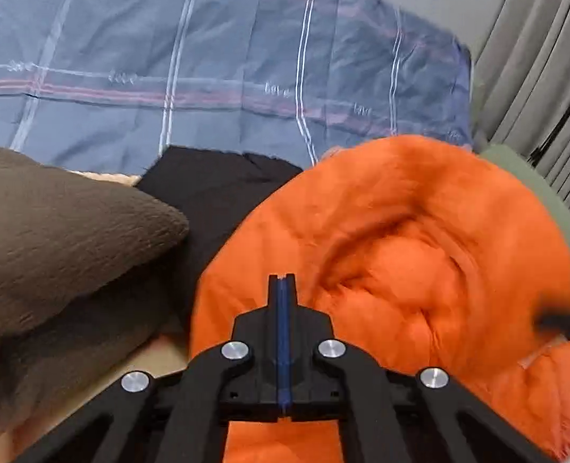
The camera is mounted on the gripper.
Compute the depth of the spot at pixel (452,45) in camera coordinates. A rough figure will do. Answer in a sentence.

The distance from the camera to the spot at pixel (452,45) comes out to 93 cm.

Locate the blue checked sheet and estimate the distance from the camera (cm).

(202,58), 67 cm

Who's farther from the camera here, the spot at pixel (248,175) or the spot at pixel (86,200)? Answer in a sentence.

Ranking the spot at pixel (248,175) and the spot at pixel (86,200) by depth, the farther comes out as the spot at pixel (248,175).

